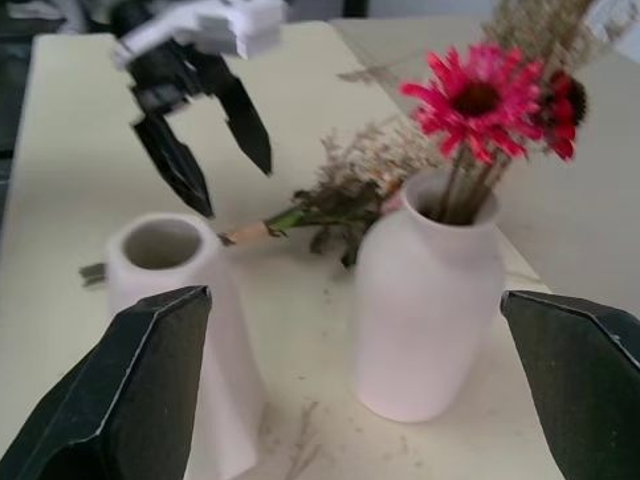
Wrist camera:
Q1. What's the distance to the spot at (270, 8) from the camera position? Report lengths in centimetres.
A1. 29.8

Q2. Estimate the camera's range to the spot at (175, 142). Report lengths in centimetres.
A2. 33.0

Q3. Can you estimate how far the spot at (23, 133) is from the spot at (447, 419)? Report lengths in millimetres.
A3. 472

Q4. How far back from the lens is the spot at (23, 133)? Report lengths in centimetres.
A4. 51.4

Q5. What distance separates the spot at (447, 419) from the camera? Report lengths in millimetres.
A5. 315

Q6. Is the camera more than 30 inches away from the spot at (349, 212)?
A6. no

